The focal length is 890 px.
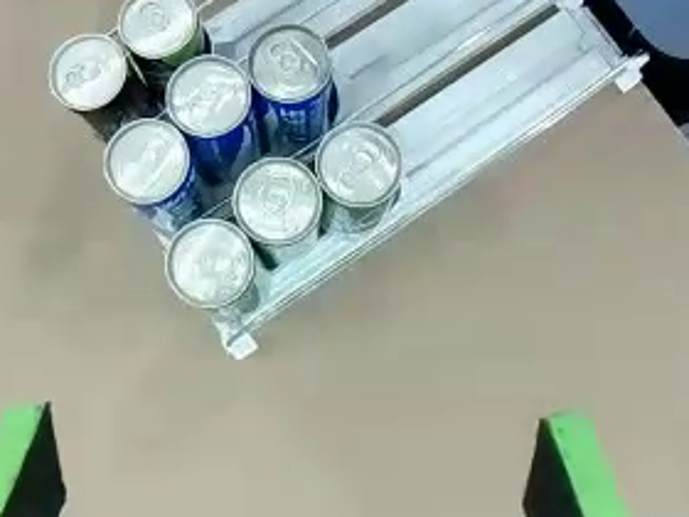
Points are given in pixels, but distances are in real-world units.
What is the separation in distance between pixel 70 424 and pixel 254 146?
0.251 m

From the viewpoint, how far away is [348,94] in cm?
65.8

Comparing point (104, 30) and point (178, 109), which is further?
point (104, 30)

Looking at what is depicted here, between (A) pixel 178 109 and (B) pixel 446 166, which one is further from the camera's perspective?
(B) pixel 446 166

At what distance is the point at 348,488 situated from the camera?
0.630 m

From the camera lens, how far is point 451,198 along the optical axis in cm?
65.5

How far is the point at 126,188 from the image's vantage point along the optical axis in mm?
508

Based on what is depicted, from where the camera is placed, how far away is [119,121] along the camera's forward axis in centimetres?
56.6

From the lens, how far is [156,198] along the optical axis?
50.6cm

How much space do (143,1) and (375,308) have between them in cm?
27.2

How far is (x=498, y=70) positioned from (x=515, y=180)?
0.087 m

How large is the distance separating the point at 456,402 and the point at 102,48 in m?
0.350

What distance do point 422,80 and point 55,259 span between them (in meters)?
0.310

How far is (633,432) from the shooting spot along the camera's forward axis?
0.637 metres

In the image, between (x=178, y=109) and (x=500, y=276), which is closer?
(x=178, y=109)

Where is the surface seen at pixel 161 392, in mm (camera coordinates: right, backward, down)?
(-133, -635, 100)

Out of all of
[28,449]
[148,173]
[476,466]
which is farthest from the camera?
[476,466]

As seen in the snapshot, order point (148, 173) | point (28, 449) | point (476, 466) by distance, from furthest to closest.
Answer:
point (476, 466) > point (148, 173) > point (28, 449)

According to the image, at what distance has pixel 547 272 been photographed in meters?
0.650

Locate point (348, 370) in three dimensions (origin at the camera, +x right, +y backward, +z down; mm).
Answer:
(3, -639, 81)

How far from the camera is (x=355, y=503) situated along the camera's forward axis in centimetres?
62.8

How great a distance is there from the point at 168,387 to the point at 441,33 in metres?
0.339

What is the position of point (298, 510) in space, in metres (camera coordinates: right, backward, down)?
(-0.031, -0.627, 0.184)
